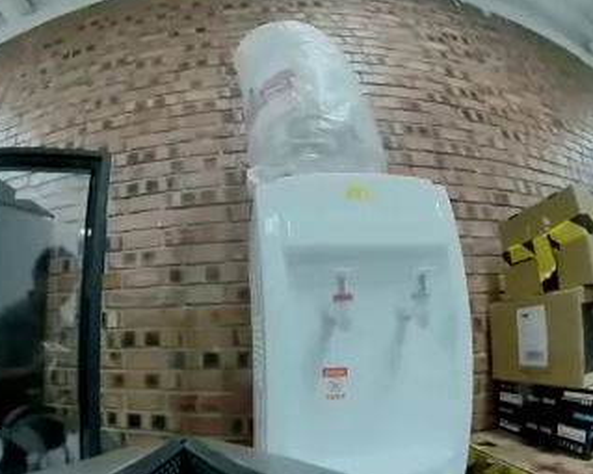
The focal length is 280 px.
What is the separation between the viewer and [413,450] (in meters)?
0.340

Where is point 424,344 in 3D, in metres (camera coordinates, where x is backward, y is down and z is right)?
(-0.395, 0.140, 0.189)

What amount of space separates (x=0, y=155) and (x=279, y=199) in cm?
59.1

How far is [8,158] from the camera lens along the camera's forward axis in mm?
398

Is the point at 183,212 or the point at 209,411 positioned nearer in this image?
the point at 209,411

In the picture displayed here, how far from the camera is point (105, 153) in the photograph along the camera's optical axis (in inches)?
20.53

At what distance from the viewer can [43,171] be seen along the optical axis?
1.470ft

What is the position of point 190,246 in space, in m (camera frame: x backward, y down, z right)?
(-0.767, 0.019, -0.294)

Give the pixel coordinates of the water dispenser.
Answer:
(355, 335)

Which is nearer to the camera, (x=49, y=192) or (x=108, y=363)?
(x=49, y=192)

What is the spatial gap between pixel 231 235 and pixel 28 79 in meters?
1.354

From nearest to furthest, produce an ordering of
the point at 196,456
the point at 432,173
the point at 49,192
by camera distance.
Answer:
the point at 196,456 → the point at 49,192 → the point at 432,173

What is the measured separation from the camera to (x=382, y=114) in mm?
1065

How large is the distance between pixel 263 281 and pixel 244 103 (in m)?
0.482

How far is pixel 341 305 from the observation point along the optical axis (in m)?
0.343

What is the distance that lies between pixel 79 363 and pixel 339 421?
444mm

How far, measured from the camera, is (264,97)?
556 millimetres

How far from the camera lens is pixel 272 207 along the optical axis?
38.5 centimetres
